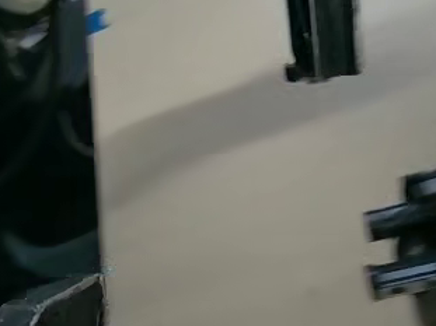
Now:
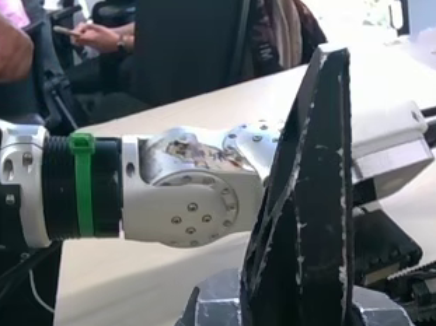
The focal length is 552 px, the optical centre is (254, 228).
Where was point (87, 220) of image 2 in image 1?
moved
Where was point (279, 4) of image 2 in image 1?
out of view
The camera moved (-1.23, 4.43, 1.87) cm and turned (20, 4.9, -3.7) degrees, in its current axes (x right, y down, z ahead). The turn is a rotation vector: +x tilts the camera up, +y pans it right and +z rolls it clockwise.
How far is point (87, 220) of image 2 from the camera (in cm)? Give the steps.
In image 1: it moved, so can't triangulate
Depth ≈ 27.6 cm
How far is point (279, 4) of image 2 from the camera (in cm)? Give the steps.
In image 1: out of view, so can't triangulate
Depth ≈ 106.8 cm
